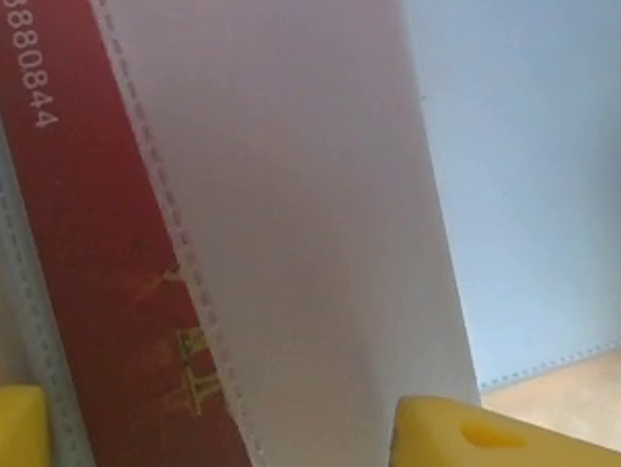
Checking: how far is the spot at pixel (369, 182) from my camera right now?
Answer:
10.7 centimeters
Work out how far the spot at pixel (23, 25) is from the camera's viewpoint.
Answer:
8.4 centimeters
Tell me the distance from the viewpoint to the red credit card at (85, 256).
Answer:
9.0 centimeters
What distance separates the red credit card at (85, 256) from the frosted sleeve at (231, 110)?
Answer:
2.4 centimeters
